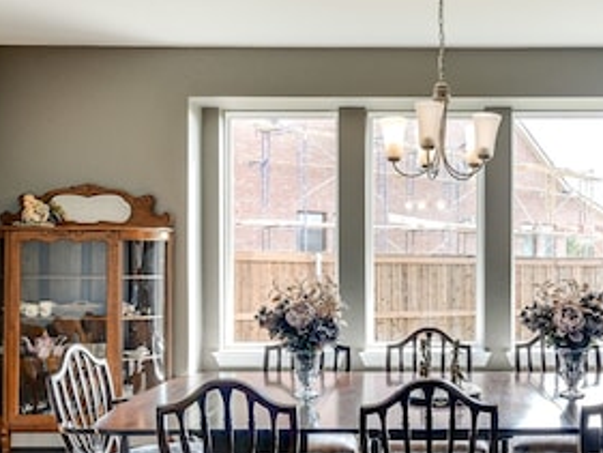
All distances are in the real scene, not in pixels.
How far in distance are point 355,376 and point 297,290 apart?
793 millimetres

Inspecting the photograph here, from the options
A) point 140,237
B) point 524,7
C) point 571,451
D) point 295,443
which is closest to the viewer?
point 295,443

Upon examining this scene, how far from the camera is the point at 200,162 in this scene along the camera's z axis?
5965 millimetres

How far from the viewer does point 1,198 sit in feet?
19.3

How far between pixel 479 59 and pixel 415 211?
113 cm

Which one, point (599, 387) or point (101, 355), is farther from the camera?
point (101, 355)

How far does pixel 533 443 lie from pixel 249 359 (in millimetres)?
2626

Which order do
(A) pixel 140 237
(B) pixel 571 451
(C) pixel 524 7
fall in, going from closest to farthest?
(B) pixel 571 451 < (C) pixel 524 7 < (A) pixel 140 237

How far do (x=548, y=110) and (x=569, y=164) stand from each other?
0.41 m

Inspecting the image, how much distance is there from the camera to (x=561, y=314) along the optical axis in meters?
3.27

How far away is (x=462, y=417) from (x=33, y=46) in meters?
4.21

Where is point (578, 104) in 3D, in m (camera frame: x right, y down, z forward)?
(1.91, -0.85, 5.52)

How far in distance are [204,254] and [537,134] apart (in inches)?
98.2

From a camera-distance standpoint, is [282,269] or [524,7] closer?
[524,7]

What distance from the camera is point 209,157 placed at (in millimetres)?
5978

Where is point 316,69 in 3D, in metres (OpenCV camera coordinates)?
(0.12, -1.04, 5.59)

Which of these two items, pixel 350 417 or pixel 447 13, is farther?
pixel 447 13

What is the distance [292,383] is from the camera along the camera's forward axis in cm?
381

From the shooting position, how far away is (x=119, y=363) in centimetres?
524

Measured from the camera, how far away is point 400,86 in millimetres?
5512

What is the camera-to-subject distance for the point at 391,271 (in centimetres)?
579

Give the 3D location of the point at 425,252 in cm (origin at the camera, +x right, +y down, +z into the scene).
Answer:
(88, 18, 576)

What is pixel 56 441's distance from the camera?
18.6 feet
